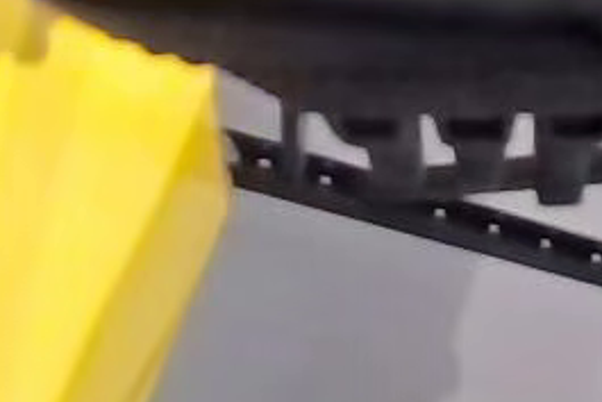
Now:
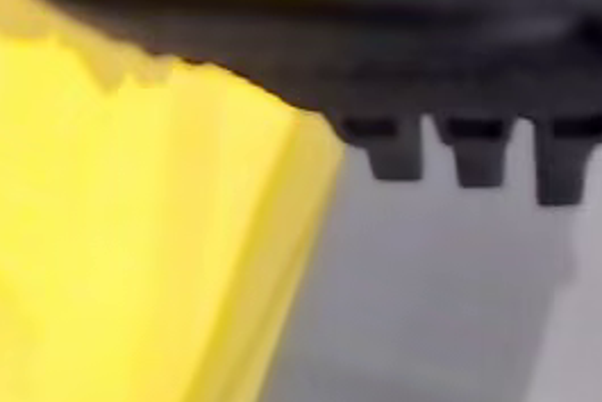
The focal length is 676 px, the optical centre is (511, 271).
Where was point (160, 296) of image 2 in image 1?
out of view
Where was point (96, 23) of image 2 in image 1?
on the gripper
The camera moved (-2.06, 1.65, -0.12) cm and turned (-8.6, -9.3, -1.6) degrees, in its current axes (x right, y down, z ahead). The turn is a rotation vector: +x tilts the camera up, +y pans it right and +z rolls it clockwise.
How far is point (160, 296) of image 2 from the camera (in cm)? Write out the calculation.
Match in image 1: out of view, so can't triangulate
Depth by eye: about 28.1 cm
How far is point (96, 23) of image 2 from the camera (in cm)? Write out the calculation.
Match in image 1: it moves with the camera, so can't triangulate
Depth by eye: about 5.5 cm
